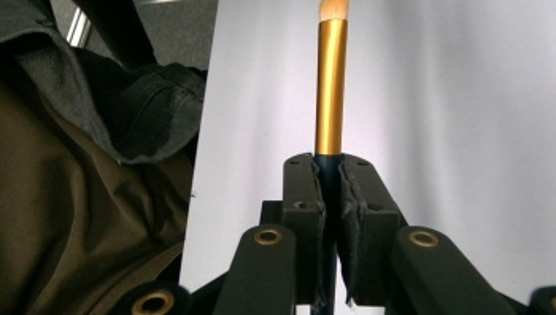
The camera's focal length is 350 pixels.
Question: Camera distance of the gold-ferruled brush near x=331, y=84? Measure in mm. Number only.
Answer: 86

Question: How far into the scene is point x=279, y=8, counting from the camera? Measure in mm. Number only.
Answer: 252

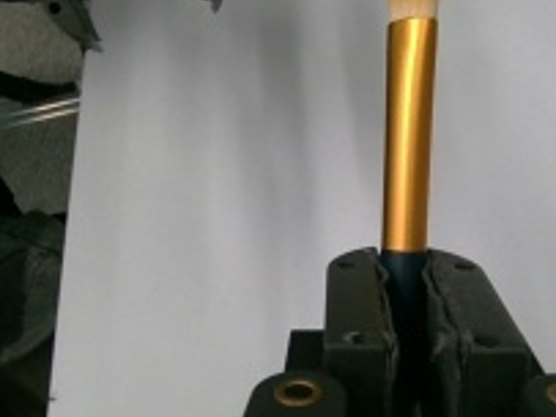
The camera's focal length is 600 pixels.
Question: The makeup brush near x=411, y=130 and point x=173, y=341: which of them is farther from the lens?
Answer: point x=173, y=341

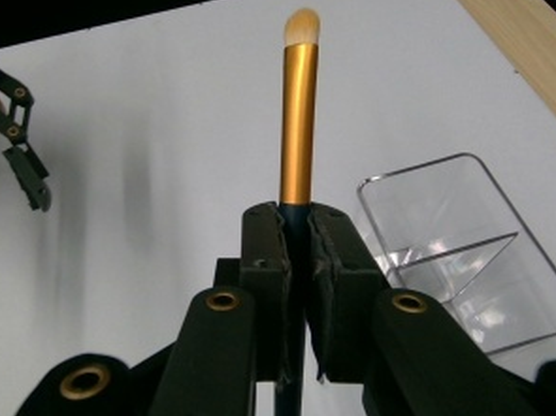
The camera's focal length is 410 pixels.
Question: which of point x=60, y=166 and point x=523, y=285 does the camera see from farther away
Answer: point x=60, y=166

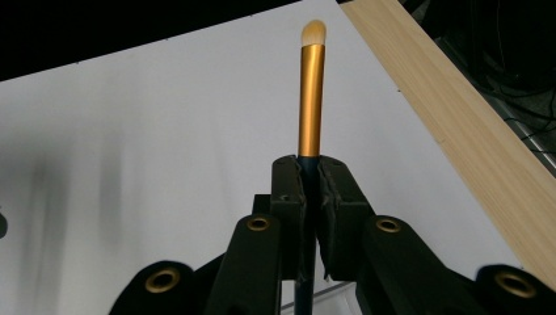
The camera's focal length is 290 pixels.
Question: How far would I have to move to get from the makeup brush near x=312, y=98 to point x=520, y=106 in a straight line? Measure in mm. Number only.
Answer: 1454

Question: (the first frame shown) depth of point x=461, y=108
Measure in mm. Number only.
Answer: 198

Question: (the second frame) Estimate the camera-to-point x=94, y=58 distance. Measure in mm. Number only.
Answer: 342

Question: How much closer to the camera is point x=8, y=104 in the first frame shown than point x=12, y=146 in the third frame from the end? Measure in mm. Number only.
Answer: 919

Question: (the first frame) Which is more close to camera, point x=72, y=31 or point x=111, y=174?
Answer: point x=111, y=174

